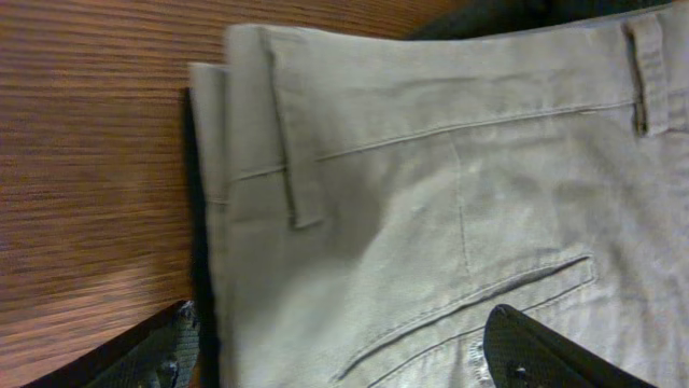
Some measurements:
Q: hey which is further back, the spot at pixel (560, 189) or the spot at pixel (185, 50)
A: Probably the spot at pixel (560, 189).
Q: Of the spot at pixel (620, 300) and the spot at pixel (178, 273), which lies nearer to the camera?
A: The spot at pixel (178, 273), it seems.
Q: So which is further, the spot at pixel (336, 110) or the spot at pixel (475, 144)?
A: I'd go with the spot at pixel (475, 144).
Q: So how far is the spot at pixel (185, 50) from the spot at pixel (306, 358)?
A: roughly 4.3 inches
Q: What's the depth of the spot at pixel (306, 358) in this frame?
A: The spot at pixel (306, 358) sits about 4.3 inches away.
